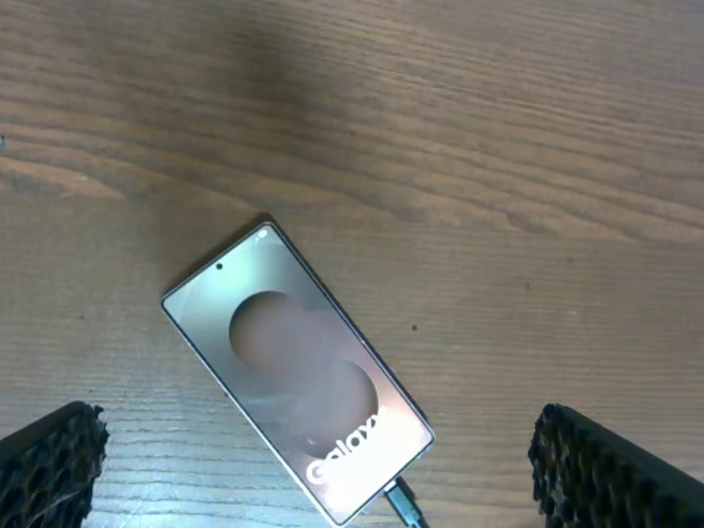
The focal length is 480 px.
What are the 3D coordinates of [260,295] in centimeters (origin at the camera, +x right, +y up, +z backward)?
(-5.3, -1.8, -27.0)

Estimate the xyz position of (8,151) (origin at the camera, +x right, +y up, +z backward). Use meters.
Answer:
(-0.190, 0.062, -0.249)

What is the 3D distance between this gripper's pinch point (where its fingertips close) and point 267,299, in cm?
18.2

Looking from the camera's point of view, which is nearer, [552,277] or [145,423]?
[145,423]

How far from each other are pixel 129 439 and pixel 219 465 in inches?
1.98

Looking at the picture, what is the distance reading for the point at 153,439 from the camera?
0.823ft

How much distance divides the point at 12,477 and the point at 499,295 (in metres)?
0.29

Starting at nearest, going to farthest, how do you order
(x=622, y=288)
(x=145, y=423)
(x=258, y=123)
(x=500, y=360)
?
(x=145, y=423), (x=258, y=123), (x=500, y=360), (x=622, y=288)

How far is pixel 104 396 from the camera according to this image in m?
0.25

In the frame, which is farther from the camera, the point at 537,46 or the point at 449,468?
the point at 537,46

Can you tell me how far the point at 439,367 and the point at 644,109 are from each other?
0.849 feet

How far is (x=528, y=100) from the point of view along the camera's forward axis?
346 mm

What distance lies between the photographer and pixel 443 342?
305mm

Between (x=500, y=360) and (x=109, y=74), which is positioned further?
(x=500, y=360)

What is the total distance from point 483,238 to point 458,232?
0.72 inches

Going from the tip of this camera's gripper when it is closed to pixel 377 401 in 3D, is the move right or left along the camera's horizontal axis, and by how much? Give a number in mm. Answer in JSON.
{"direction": "right", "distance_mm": 22}

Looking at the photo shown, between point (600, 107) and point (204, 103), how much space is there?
0.935 feet

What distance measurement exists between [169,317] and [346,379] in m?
0.11

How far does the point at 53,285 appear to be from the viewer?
247 mm

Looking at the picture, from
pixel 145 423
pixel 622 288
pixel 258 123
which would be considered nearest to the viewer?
pixel 145 423

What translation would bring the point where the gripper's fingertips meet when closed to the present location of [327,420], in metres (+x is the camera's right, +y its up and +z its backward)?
(-0.007, -0.057, -0.182)

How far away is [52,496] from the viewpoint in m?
0.08

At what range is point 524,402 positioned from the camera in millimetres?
315

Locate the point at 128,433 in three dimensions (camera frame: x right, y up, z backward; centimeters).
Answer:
(-12.0, -9.1, -24.8)

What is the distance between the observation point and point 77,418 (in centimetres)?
8.9

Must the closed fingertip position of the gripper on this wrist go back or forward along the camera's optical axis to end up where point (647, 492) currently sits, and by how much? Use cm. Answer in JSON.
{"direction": "back", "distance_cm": 2.4}

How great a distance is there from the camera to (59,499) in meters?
0.08
